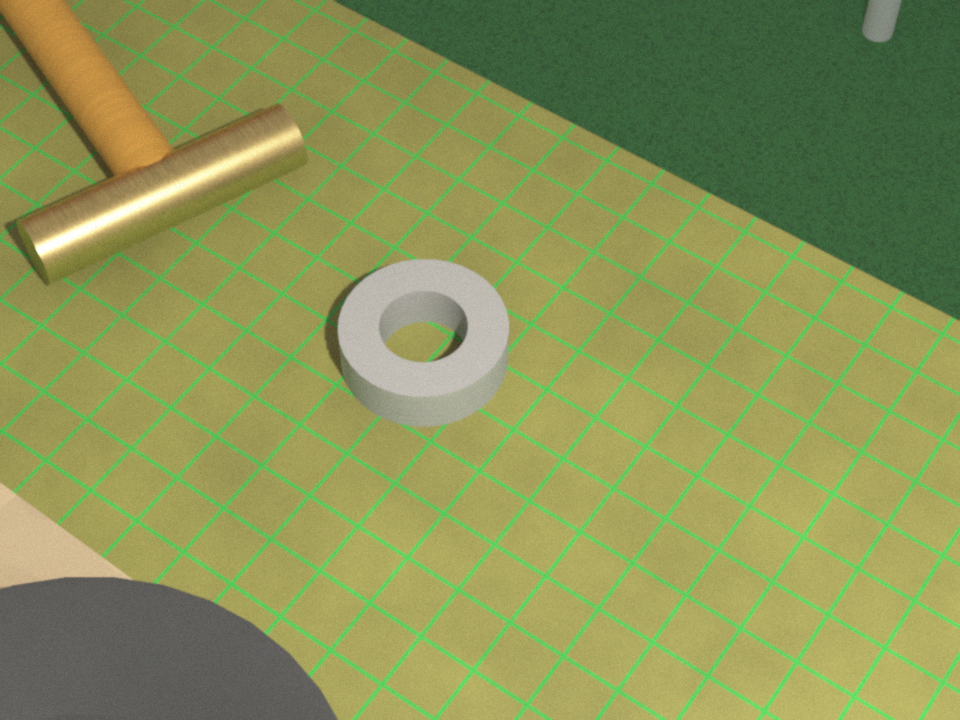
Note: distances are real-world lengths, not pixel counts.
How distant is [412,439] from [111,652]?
0.427 feet

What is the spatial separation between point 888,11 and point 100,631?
3.903 ft

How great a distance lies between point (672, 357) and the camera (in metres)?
0.646

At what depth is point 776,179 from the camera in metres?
1.507

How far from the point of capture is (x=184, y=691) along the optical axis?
1.829ft

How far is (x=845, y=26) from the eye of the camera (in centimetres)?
161.6

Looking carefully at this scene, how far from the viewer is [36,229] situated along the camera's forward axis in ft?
2.120

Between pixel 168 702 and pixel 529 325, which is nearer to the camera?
pixel 168 702

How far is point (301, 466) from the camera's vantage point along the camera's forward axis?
0.618 m

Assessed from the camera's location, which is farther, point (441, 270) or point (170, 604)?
point (441, 270)

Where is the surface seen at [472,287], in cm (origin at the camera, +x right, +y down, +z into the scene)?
(-0.3, -2.6, 64.1)

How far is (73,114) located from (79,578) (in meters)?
0.213

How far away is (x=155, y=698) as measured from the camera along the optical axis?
559 mm

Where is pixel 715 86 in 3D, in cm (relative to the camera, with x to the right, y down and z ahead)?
(21.0, -24.4, 157.1)

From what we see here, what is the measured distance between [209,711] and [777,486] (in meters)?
0.209

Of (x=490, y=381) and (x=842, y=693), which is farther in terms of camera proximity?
(x=490, y=381)

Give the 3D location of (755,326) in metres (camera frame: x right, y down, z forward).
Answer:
(0.103, -0.012, 0.654)

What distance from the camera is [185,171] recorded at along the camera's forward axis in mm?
664

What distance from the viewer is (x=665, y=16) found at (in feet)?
5.323

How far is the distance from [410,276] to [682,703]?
7.27 inches

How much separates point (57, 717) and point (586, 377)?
0.720ft
